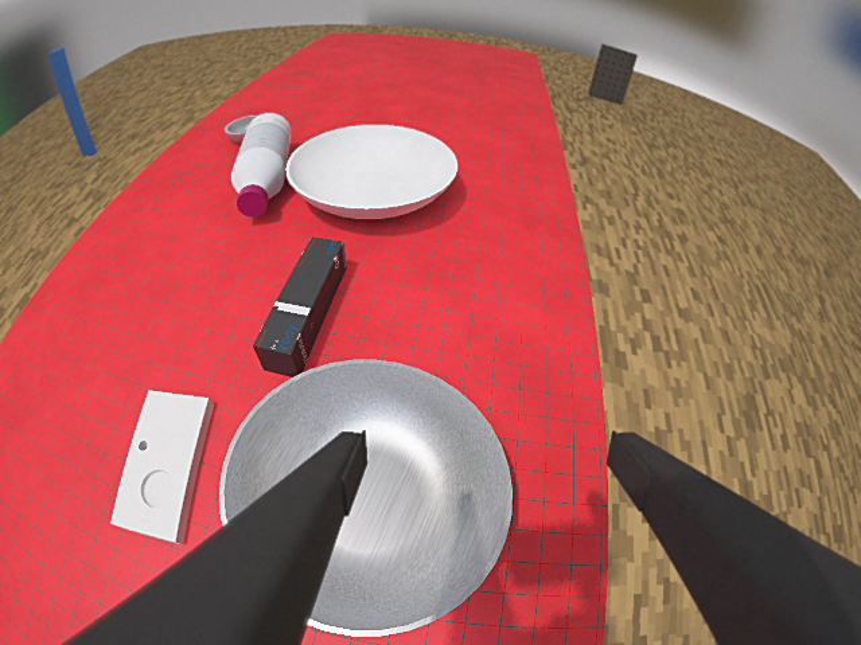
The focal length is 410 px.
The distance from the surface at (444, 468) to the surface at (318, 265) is 0.176 m.
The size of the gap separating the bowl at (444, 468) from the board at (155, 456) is 0.043 m.
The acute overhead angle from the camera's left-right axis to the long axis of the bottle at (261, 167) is 79 deg.
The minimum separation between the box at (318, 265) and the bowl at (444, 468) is 0.021 m.
